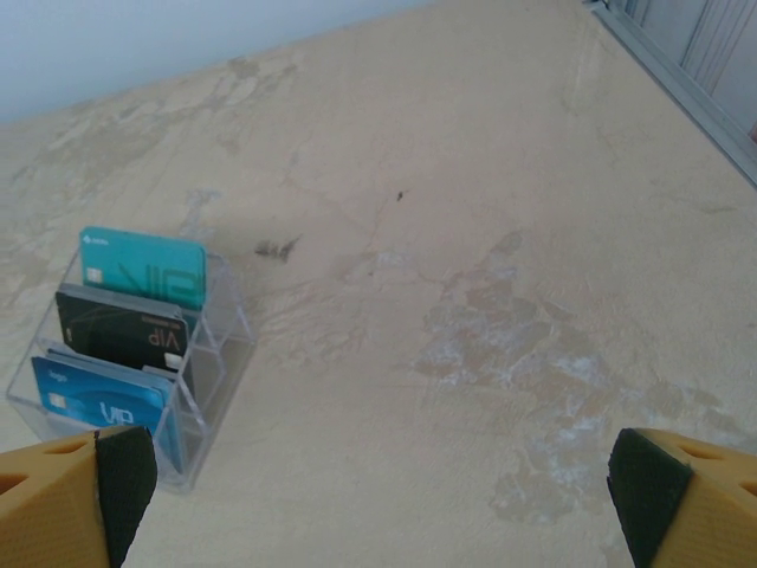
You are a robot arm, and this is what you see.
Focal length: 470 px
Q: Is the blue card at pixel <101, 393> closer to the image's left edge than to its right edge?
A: yes
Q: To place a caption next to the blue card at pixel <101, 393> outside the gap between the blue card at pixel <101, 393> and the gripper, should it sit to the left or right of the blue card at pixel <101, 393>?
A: left
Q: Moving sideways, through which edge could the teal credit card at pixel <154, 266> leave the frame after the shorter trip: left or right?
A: left
